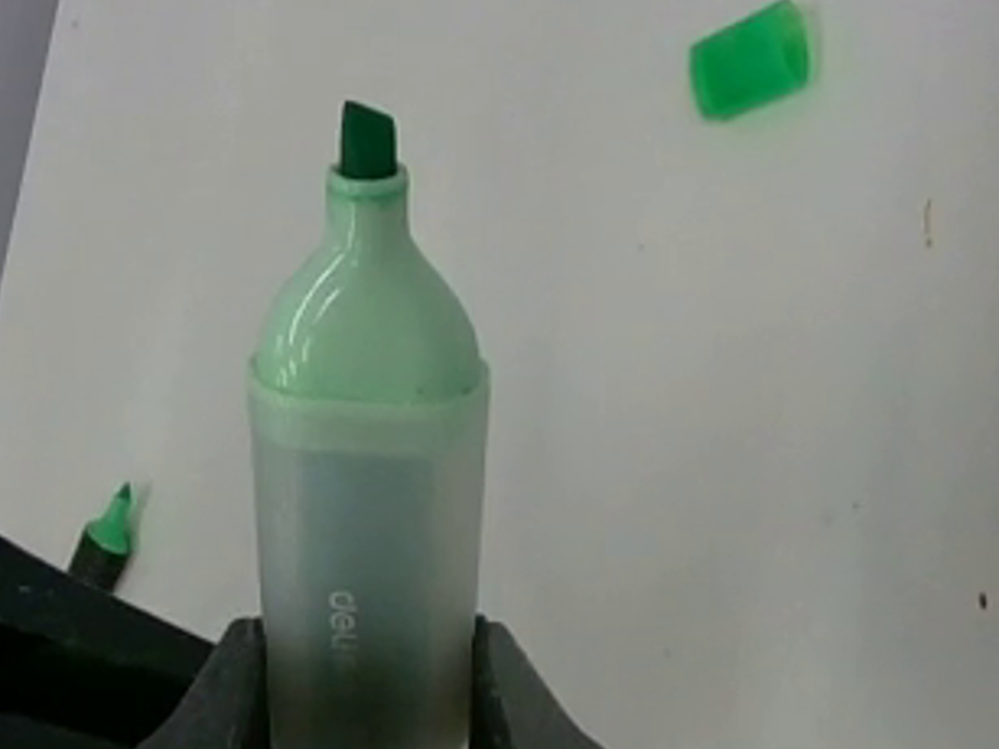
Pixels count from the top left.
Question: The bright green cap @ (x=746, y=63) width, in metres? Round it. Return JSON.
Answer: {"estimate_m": 0.03}

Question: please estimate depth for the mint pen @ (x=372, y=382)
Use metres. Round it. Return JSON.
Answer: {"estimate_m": 0.12}

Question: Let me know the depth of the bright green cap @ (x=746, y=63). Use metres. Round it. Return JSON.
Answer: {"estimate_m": 0.36}

